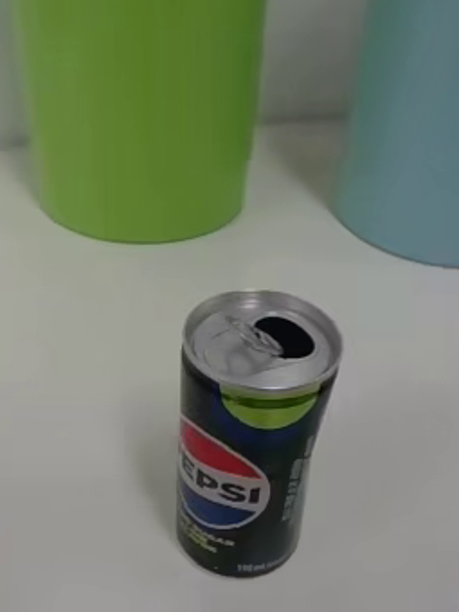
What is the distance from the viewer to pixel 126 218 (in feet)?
1.52

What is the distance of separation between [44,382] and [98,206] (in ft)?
0.49

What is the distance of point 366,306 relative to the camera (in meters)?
0.43

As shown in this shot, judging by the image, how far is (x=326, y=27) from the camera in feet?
2.03

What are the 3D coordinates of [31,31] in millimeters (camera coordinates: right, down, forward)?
(-113, -155, 418)

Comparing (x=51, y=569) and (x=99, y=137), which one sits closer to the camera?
(x=51, y=569)

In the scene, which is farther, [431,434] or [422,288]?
[422,288]

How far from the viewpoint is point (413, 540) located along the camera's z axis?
0.923 feet

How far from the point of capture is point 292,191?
55.1 cm

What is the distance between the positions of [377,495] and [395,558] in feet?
0.11

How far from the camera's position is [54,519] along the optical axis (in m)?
0.28

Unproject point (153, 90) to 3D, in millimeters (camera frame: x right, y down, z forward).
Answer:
(-43, -121, 419)

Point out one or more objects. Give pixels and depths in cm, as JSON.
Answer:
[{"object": "can", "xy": [251, 454], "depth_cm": 22.6}]

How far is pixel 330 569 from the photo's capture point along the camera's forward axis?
0.27 m

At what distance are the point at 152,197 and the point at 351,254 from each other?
136 mm

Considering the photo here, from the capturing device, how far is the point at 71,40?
40.6 cm

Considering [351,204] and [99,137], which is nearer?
[99,137]

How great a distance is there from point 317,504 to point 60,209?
0.28 m
